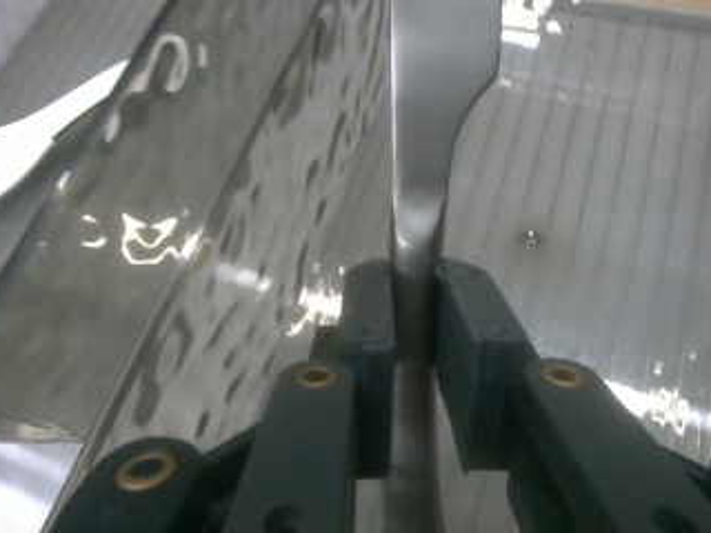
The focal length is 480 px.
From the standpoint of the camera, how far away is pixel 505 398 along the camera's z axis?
2.78 inches

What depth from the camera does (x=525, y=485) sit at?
0.211 ft

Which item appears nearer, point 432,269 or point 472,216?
point 432,269

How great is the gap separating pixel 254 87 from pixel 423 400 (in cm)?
14.9

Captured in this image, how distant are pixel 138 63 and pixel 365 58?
0.258 ft

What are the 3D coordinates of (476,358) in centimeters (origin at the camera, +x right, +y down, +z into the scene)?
(1.8, 1.3, 6.9)

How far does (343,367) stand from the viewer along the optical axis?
0.229 feet

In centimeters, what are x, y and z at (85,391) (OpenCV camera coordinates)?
(-8.1, 3.8, 14.7)

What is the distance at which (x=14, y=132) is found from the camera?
0.210m

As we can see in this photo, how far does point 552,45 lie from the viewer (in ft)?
0.681

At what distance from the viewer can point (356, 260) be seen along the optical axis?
18.3cm

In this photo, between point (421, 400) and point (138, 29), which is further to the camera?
point (138, 29)

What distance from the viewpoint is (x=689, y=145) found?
0.183m

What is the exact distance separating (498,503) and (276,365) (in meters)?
0.085

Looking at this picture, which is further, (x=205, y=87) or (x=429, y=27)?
(x=205, y=87)

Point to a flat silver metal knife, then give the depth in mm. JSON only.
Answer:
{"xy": [429, 134], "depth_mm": 84}

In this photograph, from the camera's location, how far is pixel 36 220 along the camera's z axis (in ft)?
0.386

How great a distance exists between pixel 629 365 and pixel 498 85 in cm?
12.3
